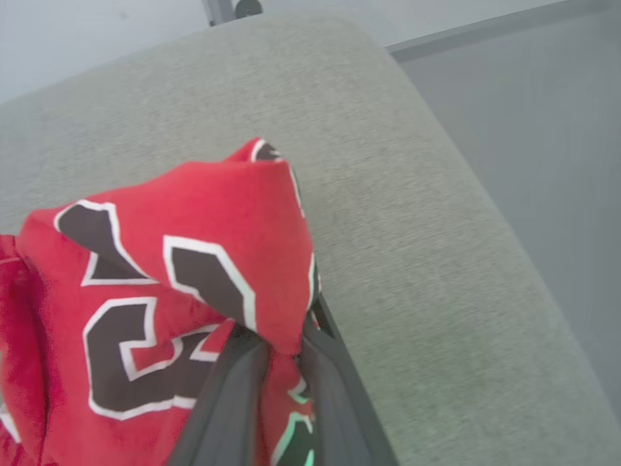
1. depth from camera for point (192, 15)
around 42.4 cm
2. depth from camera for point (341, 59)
around 27.7 cm
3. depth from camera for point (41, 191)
around 21.3 cm
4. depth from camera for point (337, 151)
around 22.9 cm
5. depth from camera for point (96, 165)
around 22.2 cm
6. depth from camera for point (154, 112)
around 24.8 cm
